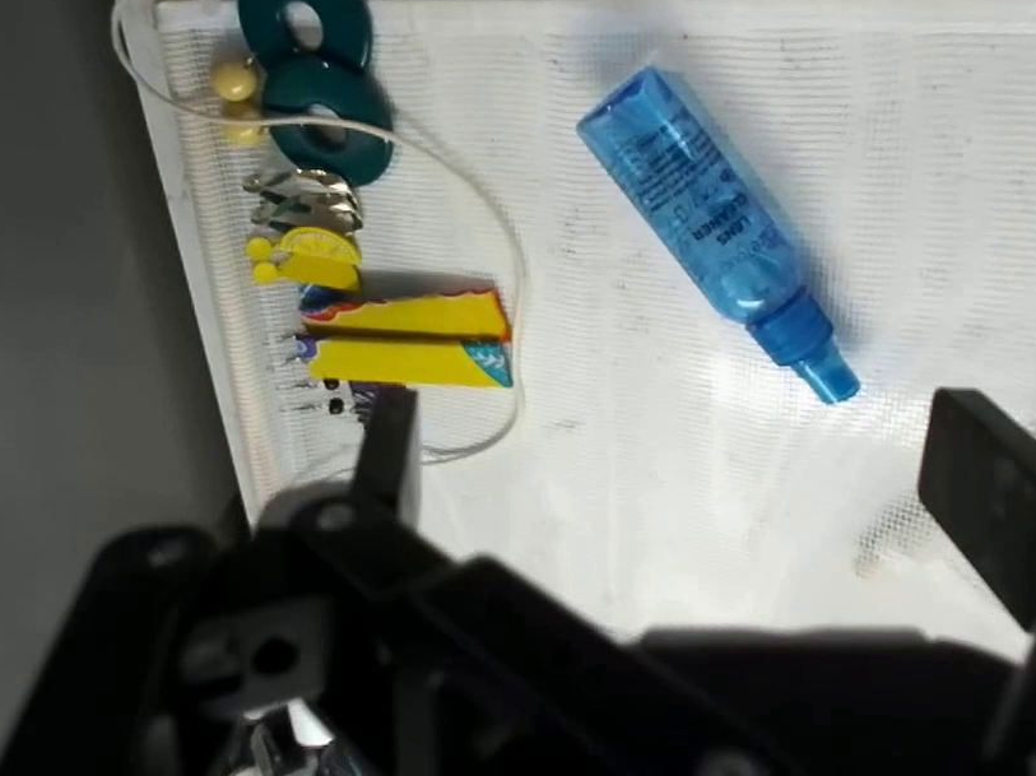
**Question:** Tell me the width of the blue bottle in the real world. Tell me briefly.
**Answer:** roughly 3.0 centimeters

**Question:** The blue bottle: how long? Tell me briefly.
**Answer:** close to 12.7 centimeters

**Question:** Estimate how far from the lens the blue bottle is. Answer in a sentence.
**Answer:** Its depth is about 28.0 centimeters.

